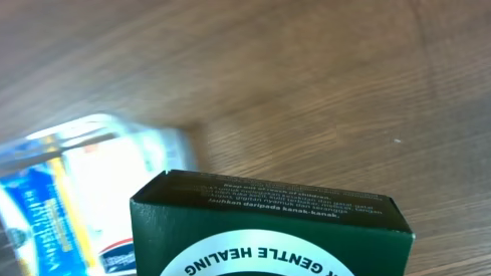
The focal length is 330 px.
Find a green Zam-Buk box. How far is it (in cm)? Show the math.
Position in the image: (270, 257)
Endpoints: (138, 266), (405, 264)
Span in pixels = √((405 − 138)² + (266 − 264)²) = 267 px
Real span ≈ 6.1 cm
Depth = focal length × real span / span in pixels = 330 × 6.1 / 267 = 7.5 cm
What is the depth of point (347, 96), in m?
0.247
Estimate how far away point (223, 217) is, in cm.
7.1
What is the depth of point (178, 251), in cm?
7.4
